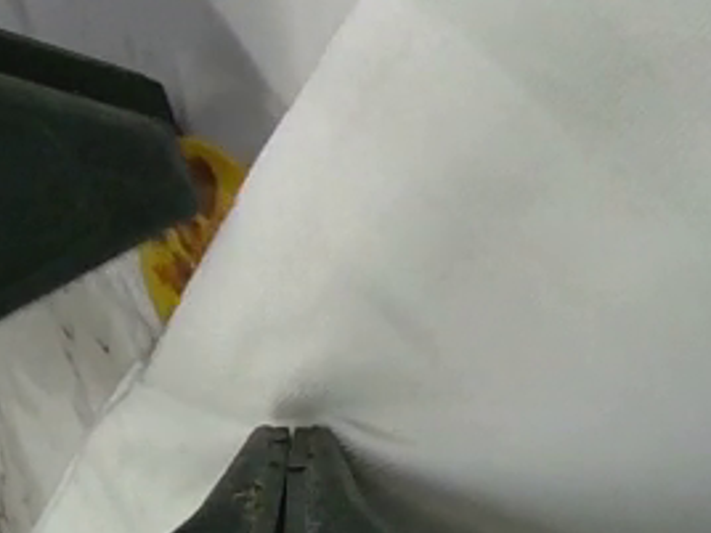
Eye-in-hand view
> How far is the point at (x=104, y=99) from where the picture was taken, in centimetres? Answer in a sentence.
The point at (x=104, y=99) lies at roughly 15.3 cm from the camera.
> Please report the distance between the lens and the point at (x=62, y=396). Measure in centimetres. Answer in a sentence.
Along the camera's viewing axis, the point at (x=62, y=396) is 21.5 cm out.
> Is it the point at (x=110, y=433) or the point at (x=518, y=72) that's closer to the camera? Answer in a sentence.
In this photo, of the point at (x=110, y=433) and the point at (x=518, y=72), the one closer to the camera is the point at (x=518, y=72).
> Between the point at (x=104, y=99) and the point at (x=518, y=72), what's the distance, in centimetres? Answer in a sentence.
The 3D distance between the point at (x=104, y=99) and the point at (x=518, y=72) comes to 6.9 cm.
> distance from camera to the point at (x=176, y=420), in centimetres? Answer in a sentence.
Seen from the camera, the point at (x=176, y=420) lies at a depth of 17.4 cm.
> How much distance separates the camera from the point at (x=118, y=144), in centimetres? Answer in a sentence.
The z-distance from the camera to the point at (x=118, y=144) is 12.5 cm.
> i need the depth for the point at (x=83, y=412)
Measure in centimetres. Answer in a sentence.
The point at (x=83, y=412) appears at a camera distance of 20.9 cm.
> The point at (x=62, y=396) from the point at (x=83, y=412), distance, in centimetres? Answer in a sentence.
The point at (x=62, y=396) and the point at (x=83, y=412) sit about 0.9 cm from each other.
